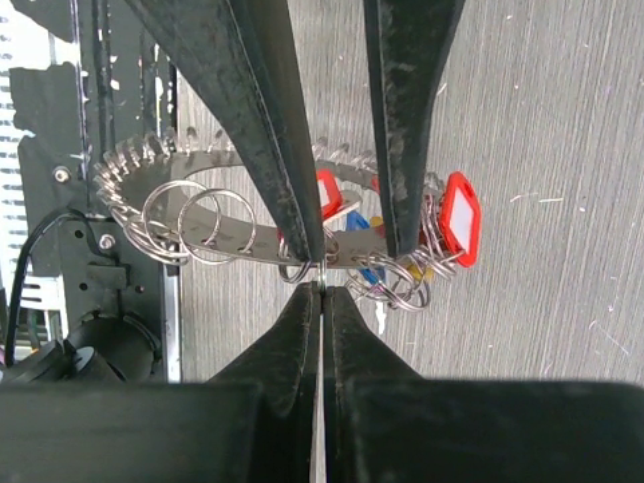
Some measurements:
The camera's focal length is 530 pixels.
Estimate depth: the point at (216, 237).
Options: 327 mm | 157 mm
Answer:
157 mm
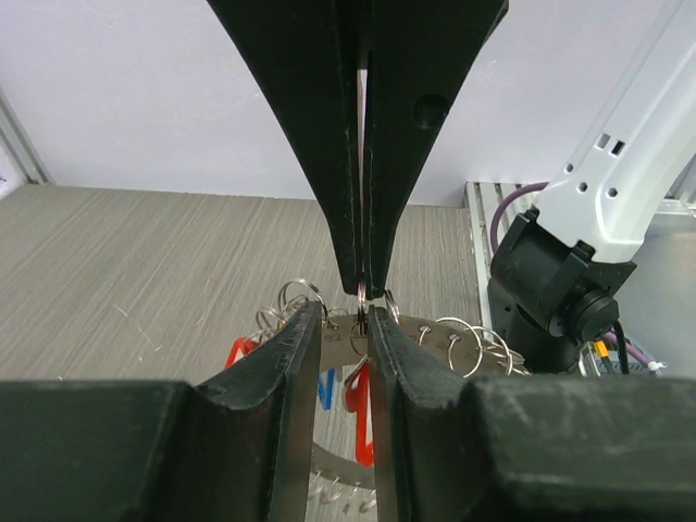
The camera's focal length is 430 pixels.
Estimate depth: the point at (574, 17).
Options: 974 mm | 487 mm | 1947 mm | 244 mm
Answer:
487 mm
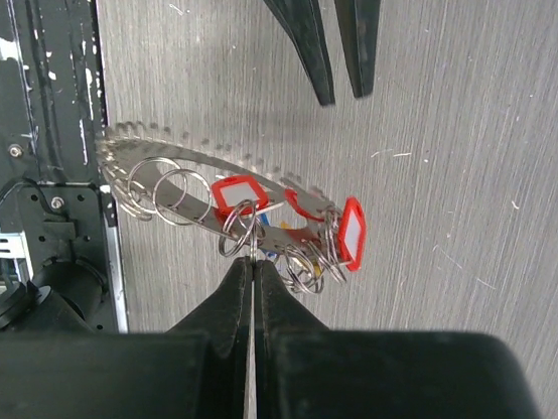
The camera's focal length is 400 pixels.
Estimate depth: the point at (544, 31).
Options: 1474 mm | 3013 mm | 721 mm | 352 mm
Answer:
352 mm
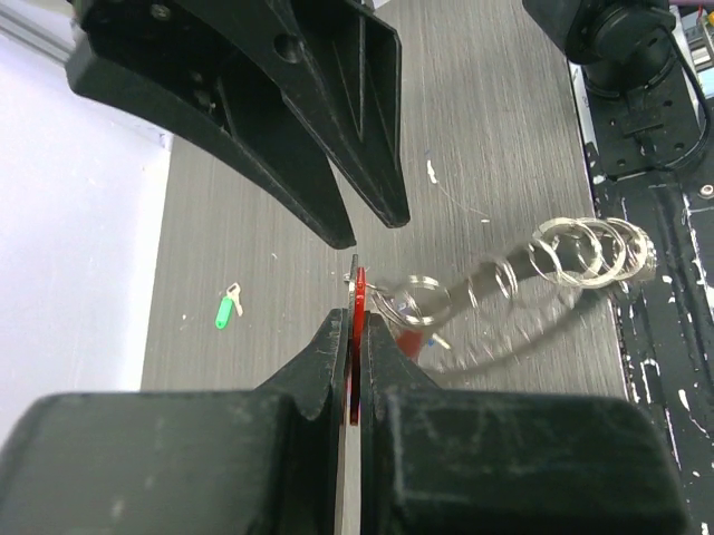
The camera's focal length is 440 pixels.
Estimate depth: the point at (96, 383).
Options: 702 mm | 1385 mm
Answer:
702 mm
